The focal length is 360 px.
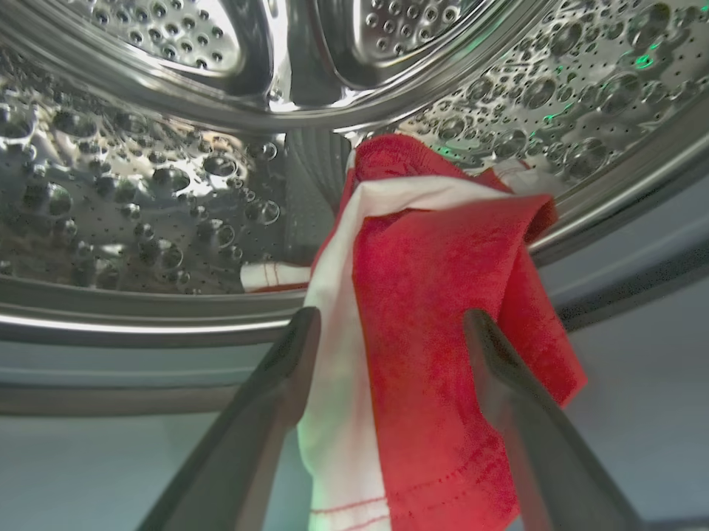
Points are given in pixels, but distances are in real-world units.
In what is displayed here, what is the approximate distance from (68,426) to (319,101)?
0.293 meters

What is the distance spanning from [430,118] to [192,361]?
259 mm

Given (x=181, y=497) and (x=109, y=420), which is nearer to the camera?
(x=181, y=497)

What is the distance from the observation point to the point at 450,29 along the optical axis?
0.914 ft

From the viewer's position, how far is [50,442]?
0.117 m

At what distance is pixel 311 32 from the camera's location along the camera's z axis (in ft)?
0.922

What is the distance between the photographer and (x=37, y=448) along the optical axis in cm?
11.5

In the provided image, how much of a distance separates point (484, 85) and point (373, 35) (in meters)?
0.099

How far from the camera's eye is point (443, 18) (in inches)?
10.80

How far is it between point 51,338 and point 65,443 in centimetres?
3.3

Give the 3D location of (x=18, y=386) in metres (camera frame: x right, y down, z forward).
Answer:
(-0.104, 0.037, 0.118)

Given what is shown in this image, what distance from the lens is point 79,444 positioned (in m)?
0.118

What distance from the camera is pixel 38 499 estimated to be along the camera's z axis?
109mm

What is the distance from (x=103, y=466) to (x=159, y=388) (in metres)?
0.026

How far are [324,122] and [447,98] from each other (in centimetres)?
11.2

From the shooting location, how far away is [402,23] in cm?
28.1

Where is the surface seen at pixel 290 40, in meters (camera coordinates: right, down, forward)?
(-0.051, -0.178, 0.286)

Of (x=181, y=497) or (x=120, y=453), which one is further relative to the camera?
(x=120, y=453)

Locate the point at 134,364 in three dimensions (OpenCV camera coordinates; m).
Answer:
(-0.074, 0.034, 0.129)

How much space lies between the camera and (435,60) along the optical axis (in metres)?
0.295
